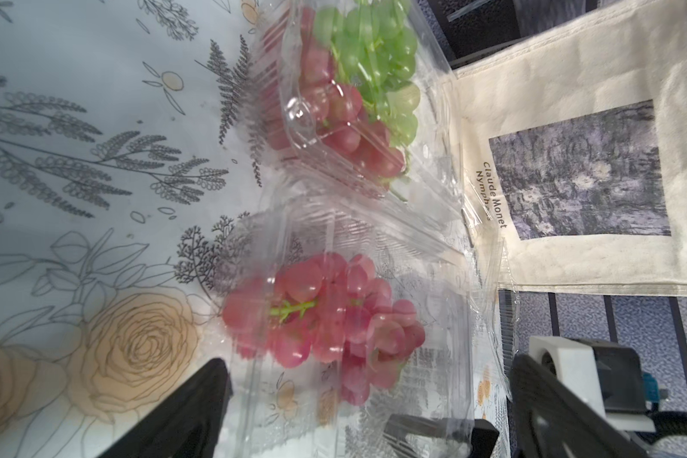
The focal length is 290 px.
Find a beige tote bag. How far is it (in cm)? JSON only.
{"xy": [603, 140], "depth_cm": 31.6}
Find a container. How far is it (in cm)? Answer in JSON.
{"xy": [305, 411], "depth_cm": 16.8}
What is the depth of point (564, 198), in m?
0.376
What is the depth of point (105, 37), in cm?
11.0
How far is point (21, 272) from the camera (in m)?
0.087
